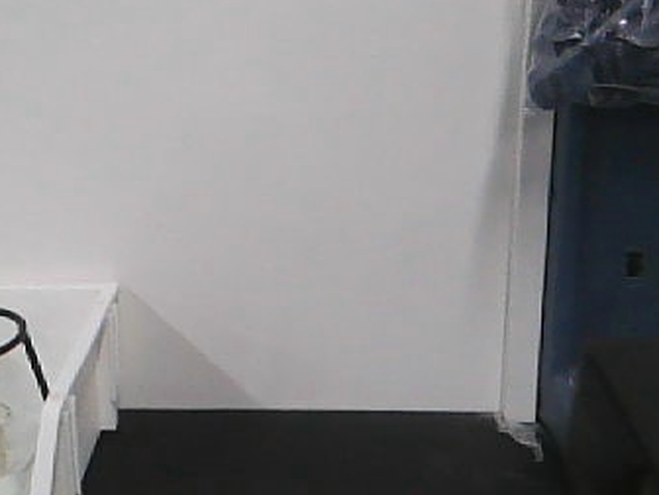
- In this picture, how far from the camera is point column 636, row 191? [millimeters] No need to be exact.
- about 718mm
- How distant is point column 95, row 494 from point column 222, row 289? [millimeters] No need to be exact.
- about 177mm
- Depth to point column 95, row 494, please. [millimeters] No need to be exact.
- about 706mm
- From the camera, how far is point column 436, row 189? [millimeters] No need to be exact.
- about 749mm
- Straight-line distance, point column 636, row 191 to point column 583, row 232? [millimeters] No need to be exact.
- about 47mm
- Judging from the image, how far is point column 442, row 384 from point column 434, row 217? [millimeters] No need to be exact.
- about 142mm
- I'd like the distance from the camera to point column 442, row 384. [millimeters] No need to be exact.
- about 806mm
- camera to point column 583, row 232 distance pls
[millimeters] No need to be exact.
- about 729mm
